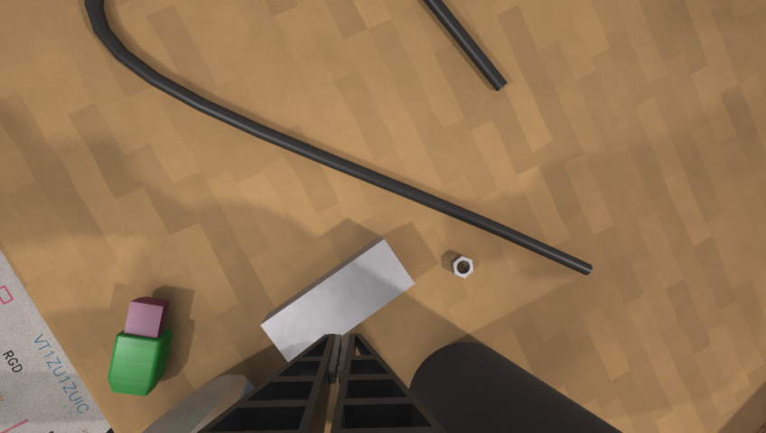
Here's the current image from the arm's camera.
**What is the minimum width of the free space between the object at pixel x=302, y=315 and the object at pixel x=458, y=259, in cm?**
2.2 cm

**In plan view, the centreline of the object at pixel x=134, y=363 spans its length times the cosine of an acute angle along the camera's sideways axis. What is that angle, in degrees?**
78 deg

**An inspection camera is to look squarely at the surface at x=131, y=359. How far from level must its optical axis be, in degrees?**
90 deg

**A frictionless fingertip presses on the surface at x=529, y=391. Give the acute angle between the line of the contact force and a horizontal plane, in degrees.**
7 deg

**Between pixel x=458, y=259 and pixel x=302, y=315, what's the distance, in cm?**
7.8 cm

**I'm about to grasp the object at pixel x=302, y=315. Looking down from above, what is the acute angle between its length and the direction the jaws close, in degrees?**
33 deg

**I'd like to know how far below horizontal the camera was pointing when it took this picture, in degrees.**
83 deg

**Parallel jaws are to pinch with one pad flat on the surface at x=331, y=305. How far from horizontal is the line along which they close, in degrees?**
90 deg

